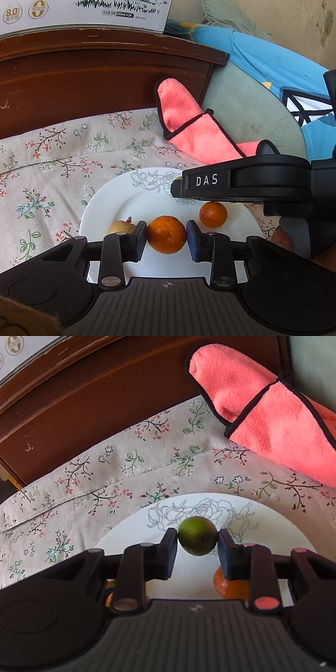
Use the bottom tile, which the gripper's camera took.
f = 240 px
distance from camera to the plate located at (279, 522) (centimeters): 18
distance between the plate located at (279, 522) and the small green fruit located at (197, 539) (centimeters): 8
